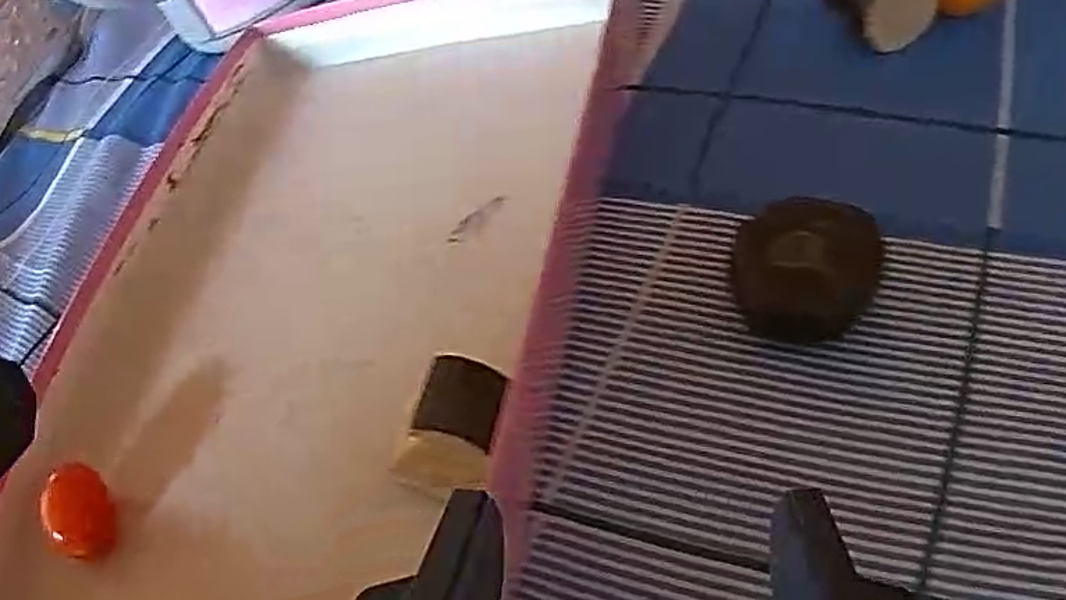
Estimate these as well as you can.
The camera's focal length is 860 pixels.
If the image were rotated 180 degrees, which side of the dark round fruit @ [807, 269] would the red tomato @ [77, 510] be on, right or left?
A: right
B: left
A
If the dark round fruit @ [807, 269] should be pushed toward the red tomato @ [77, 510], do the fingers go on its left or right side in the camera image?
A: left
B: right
B
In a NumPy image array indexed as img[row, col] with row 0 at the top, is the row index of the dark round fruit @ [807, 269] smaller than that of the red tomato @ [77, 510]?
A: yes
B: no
A
